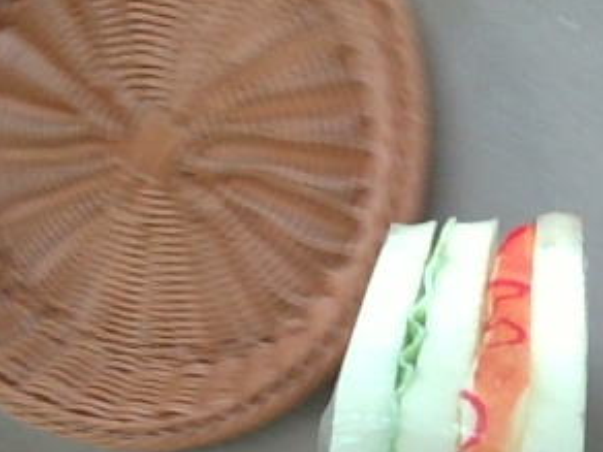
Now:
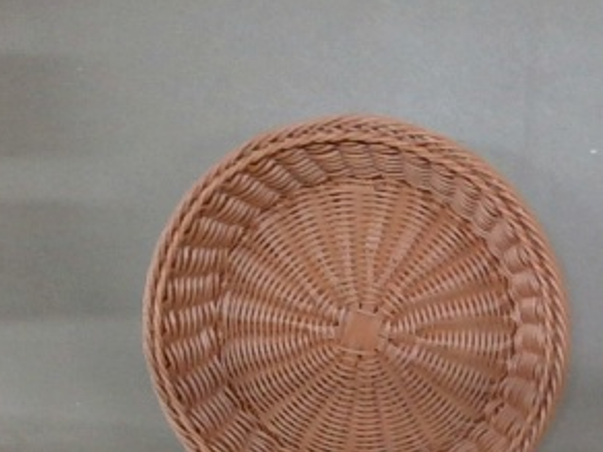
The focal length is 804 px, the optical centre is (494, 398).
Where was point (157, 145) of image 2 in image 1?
out of view
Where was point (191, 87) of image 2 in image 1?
out of view
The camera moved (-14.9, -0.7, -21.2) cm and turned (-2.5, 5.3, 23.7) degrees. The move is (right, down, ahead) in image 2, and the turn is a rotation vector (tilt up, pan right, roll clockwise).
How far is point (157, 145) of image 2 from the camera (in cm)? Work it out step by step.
Match in image 1: out of view, so can't triangulate
Depth by eye ≈ 57.1 cm
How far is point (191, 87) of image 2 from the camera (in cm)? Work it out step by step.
Match in image 1: out of view, so can't triangulate
Depth by eye ≈ 56.3 cm
